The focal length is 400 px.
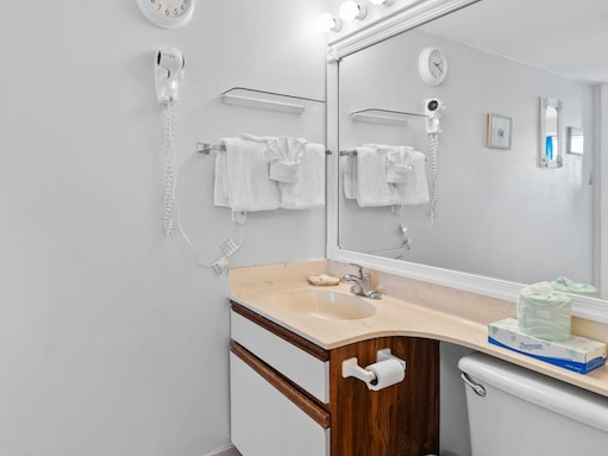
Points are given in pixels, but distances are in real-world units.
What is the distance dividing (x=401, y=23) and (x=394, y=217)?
2.72 feet

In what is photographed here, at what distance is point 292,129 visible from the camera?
6.51 ft

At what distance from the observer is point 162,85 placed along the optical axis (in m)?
1.59

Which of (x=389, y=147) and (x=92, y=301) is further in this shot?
(x=389, y=147)

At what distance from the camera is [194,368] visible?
1.78 meters

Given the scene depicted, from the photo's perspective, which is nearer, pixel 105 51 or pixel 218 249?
pixel 105 51

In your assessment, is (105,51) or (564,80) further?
(105,51)

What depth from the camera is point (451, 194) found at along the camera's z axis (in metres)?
1.58

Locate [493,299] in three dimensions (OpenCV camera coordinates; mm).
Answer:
(658, 247, 1405)

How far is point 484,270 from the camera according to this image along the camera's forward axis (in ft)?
4.76

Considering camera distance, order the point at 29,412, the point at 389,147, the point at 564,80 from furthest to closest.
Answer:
1. the point at 389,147
2. the point at 29,412
3. the point at 564,80

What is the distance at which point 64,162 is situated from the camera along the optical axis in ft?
4.82

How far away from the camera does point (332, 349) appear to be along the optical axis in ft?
4.16

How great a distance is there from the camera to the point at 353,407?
1.31 m

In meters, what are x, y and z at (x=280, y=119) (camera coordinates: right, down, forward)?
(-0.11, -0.52, 1.94)

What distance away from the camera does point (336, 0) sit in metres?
2.02

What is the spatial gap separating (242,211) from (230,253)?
0.20m

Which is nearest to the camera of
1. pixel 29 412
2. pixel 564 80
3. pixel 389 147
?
pixel 564 80

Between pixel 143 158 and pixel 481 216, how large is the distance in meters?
1.32

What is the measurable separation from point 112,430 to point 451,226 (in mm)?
1555

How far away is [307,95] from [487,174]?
0.98 metres

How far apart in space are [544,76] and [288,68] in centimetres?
112

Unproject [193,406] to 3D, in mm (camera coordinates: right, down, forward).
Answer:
(-481, 775, 1784)
